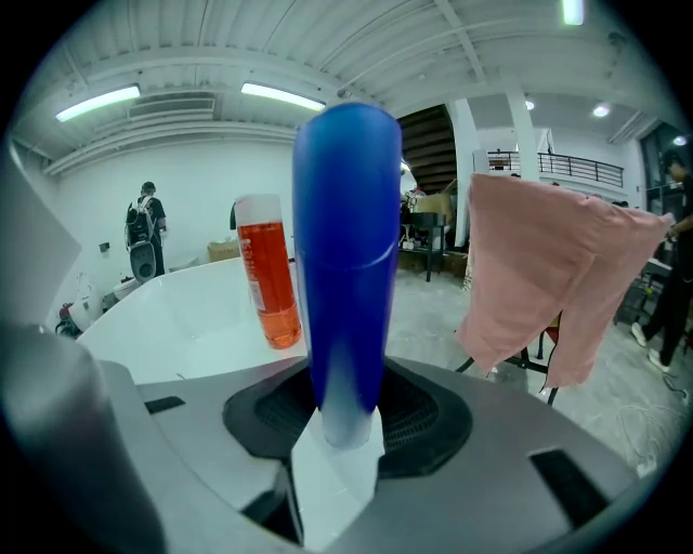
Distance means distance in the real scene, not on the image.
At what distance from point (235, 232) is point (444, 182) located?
460.9 cm

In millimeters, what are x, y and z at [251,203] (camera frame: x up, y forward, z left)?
(78, 159, 110)

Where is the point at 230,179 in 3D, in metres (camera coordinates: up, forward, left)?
(1.650, 2.243, 2.096)

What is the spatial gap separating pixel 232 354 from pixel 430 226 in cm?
226.7

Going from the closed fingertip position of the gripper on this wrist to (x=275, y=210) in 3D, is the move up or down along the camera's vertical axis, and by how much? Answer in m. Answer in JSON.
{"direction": "up", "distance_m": 0.128}

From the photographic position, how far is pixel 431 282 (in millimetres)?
1887

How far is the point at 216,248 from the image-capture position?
1.818 m

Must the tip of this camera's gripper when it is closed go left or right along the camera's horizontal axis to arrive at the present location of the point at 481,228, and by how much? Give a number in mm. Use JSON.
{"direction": "right", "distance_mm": 374}

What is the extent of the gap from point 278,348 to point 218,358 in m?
0.868

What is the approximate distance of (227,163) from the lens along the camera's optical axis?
7.009 ft

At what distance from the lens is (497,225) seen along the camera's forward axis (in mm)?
320

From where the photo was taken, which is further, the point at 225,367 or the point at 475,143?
the point at 475,143

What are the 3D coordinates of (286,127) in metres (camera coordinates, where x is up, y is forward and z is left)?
(2.655, 2.263, 1.155)

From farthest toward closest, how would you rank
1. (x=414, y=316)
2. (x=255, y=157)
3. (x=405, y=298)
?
(x=255, y=157)
(x=405, y=298)
(x=414, y=316)

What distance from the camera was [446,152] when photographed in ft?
8.652

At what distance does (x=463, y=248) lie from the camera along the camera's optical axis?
2.169 meters

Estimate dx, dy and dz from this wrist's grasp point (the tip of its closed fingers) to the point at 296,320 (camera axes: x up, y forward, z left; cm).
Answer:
(-1.5, 11.8, 7.1)

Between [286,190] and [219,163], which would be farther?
[286,190]

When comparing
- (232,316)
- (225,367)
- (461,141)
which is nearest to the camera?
(225,367)

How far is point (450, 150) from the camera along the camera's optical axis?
254.8 cm

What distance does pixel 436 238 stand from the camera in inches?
82.72

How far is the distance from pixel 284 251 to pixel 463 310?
1.569 m

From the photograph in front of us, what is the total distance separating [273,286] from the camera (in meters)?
0.191

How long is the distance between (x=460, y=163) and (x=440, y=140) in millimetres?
1133

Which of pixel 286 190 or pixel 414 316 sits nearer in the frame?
pixel 414 316

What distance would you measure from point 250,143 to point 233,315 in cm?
317.5

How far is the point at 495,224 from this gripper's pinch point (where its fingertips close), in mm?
469
